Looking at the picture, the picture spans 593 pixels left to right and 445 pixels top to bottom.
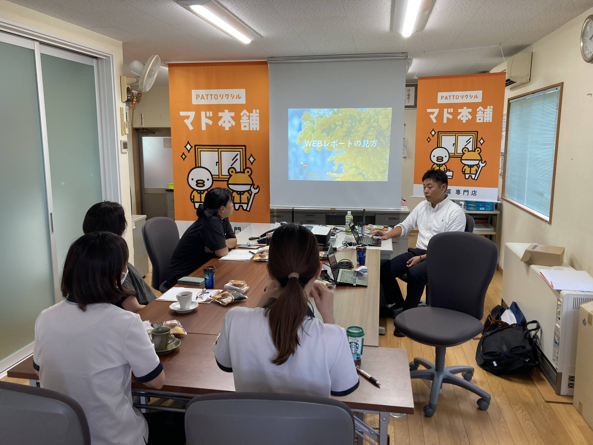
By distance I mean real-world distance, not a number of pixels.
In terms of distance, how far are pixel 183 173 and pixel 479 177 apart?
352 centimetres

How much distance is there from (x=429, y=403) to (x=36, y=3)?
3846 mm

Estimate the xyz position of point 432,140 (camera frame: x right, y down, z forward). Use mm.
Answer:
(1583, -954, 5062)

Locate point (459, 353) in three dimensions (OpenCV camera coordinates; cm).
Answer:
(128, 102, 339)

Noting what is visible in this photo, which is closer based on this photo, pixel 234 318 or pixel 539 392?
pixel 234 318

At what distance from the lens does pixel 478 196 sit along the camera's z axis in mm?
4965

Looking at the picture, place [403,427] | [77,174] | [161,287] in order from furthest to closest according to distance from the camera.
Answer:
[77,174] > [161,287] > [403,427]

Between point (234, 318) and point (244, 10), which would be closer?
point (234, 318)

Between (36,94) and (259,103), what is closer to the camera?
(36,94)

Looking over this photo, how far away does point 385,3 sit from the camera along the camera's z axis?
3.12 metres

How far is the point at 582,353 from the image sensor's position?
257cm

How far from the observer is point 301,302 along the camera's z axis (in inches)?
51.0

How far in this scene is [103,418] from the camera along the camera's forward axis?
1421mm

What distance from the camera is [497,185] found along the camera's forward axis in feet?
15.9

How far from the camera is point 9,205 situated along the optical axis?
3217mm

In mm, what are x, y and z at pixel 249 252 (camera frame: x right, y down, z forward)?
(-377, 237, 3467)

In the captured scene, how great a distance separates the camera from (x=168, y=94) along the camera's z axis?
704cm

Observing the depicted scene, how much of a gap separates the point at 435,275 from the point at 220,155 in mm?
3273

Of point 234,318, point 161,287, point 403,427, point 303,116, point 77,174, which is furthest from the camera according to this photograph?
point 303,116

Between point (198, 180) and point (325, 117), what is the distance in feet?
5.71

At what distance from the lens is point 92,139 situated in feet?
13.7

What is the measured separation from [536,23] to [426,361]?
2967mm

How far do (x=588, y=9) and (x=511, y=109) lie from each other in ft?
7.26
